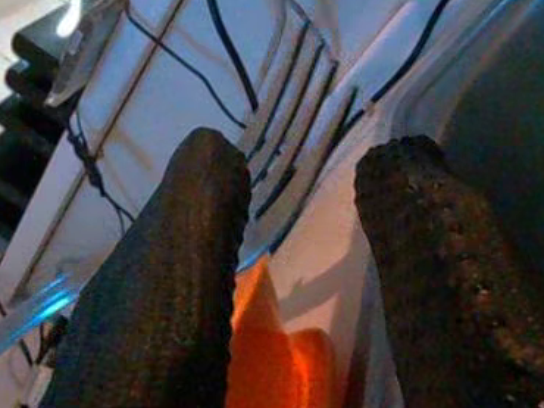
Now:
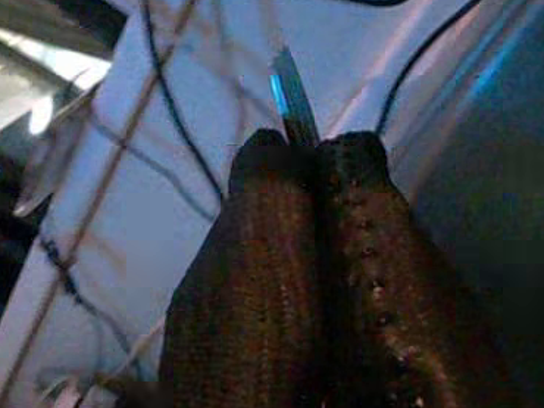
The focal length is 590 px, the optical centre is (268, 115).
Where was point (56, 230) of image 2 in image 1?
[86, 124]
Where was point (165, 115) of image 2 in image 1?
[204, 12]
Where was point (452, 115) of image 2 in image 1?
[503, 29]
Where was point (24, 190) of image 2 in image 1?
[57, 80]
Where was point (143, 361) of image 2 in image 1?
hidden
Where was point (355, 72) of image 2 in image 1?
out of view
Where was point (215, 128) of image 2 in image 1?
[252, 32]
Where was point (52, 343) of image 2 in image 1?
[74, 235]
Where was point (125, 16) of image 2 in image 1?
out of view
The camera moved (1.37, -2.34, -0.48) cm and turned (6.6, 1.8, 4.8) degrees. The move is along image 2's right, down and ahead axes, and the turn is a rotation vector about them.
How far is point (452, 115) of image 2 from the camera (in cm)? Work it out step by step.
Match in image 1: (503, 29)
Lens distortion: small
With the camera's turn undone = (503, 29) rotated by (-6.6, -1.8, -4.8) degrees = (474, 80)
Shift in y = 80 - 115 = -35 px
Pixels from centre = 80 - 115 = -35 px
Depth = (focal length * move down - pixels from centre * move ahead) / shift = (590 * (-2.34) - (-35) * (-0.48)) / (-35) = (-1380.6 - 16.8) / (-35) = -1397.4 / (-35) = 39.9 cm
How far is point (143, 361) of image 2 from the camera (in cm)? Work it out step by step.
Match in image 1: hidden, so can't triangulate
Estimated depth ≈ 69.9 cm
